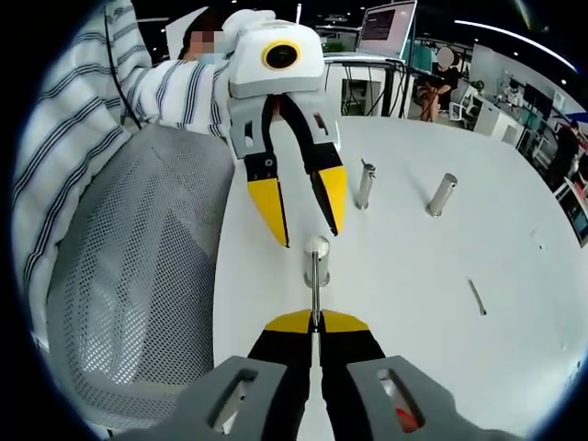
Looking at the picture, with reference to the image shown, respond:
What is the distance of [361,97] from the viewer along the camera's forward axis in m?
2.11

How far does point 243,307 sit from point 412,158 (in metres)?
0.37

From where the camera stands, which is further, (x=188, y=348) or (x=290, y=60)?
(x=188, y=348)

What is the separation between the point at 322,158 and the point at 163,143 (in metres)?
0.25

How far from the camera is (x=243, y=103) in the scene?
0.431ft

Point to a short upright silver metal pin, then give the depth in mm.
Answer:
(317, 262), 135 mm

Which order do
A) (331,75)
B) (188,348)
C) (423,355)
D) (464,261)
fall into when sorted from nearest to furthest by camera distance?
(423,355), (188,348), (464,261), (331,75)

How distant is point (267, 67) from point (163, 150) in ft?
0.71

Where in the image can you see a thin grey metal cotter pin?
(314,288)

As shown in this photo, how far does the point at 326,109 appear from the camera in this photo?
0.468 ft

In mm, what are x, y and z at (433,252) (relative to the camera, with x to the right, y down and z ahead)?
(154, 33, 201)

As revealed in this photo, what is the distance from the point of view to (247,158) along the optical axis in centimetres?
12.7

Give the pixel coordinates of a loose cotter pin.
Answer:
(477, 296)

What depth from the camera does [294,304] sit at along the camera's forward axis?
0.578 ft

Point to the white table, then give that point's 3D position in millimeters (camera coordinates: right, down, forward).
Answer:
(413, 277), at (117, 57, 184)

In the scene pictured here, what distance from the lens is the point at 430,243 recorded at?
0.21m

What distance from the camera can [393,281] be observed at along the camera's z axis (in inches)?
7.24

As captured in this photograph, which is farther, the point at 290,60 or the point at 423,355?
the point at 423,355

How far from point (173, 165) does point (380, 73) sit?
2028 millimetres

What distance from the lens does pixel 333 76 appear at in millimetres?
1471

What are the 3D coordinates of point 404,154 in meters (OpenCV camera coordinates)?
(0.191, -0.137, 0.329)
